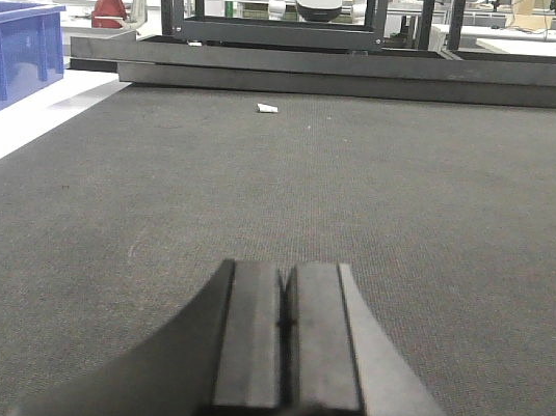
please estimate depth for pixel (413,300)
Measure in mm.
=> ~371 millimeters
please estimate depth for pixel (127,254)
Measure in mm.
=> ~409 millimeters
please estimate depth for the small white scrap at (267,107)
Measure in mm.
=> ~846 millimeters
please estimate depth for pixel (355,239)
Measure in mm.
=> ~452 millimeters
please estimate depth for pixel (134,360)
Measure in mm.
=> ~78 millimeters
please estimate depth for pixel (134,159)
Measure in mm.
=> ~615 millimeters
